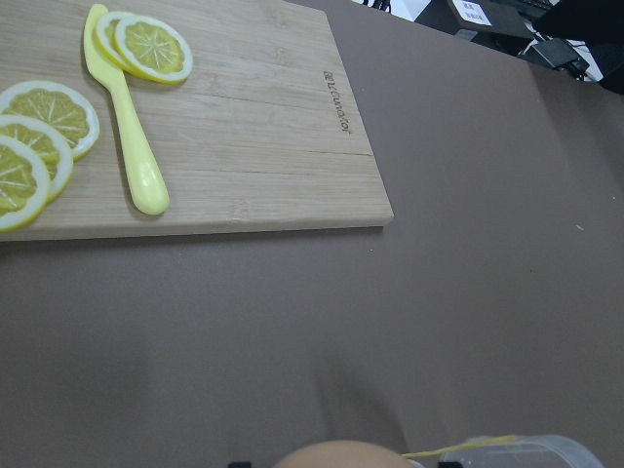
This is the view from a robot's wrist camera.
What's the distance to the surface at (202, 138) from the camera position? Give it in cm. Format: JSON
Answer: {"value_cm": 32.9}
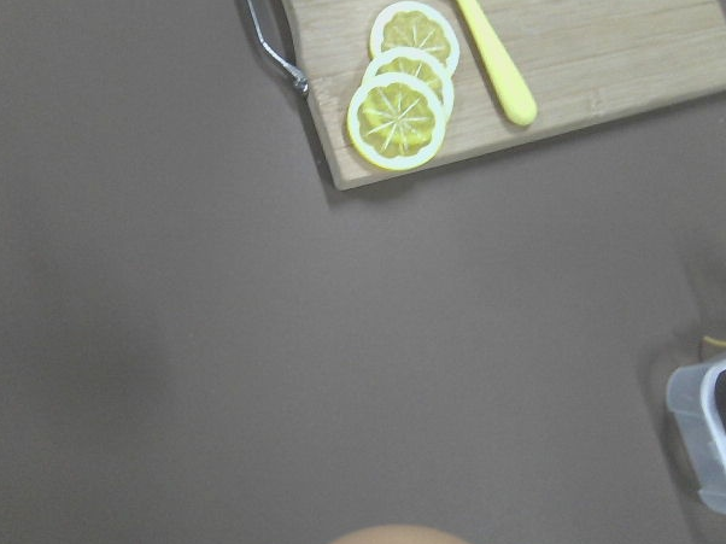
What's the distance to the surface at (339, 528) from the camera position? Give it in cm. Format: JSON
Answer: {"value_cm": 30.0}
